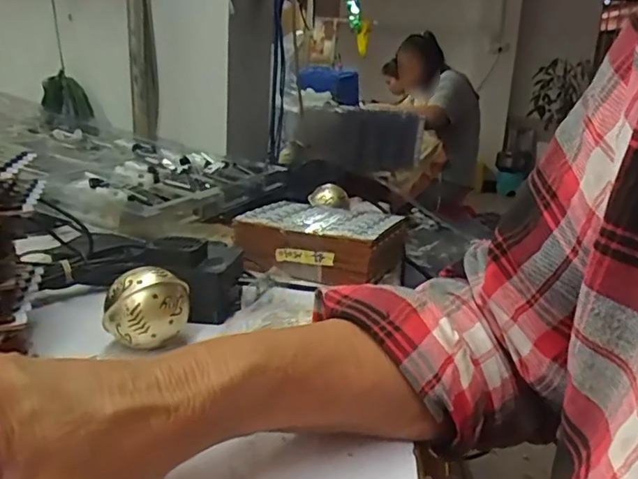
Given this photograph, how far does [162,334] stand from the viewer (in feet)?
1.221

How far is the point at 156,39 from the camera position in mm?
928

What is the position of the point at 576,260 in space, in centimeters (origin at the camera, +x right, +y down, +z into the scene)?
(12.6, 1.0, 27.0)

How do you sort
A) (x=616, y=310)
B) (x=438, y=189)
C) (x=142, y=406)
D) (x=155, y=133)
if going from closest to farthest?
(x=142, y=406) < (x=616, y=310) < (x=155, y=133) < (x=438, y=189)

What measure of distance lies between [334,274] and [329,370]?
0.883ft

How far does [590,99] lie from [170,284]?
27.3 cm

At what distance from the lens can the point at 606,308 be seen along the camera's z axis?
0.231m

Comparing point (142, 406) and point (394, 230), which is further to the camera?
point (394, 230)

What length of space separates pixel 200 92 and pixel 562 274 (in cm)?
109.7

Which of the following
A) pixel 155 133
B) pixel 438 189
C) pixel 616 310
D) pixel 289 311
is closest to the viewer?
pixel 616 310

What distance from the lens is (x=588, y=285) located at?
235 millimetres

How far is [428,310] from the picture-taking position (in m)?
0.299

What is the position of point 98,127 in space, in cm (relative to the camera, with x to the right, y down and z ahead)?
(-37.6, -19.1, 94.0)

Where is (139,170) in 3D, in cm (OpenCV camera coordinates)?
(-22.3, -8.6, 68.5)

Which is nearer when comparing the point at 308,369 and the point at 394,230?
the point at 308,369

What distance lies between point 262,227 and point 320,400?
308 mm

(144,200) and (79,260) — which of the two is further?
(144,200)

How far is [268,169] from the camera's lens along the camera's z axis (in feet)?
2.810

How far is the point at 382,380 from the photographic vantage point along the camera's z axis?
0.897ft

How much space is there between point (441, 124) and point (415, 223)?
16.60 inches

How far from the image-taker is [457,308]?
1.063 feet

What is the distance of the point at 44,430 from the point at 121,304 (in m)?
0.185

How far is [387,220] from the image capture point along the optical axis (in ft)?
1.873
